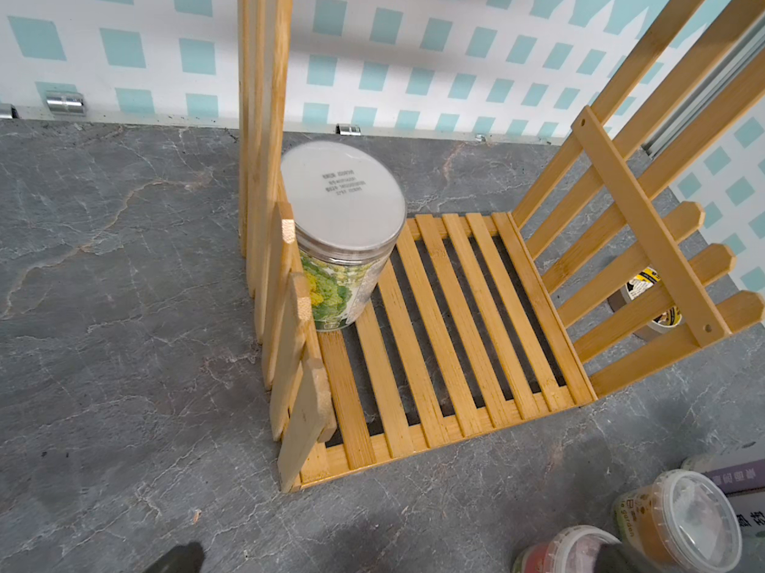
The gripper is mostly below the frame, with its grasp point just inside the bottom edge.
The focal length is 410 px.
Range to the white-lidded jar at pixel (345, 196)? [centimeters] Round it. 26 cm
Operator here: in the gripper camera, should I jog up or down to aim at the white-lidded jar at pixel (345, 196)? Up
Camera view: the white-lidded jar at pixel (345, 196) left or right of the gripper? Left
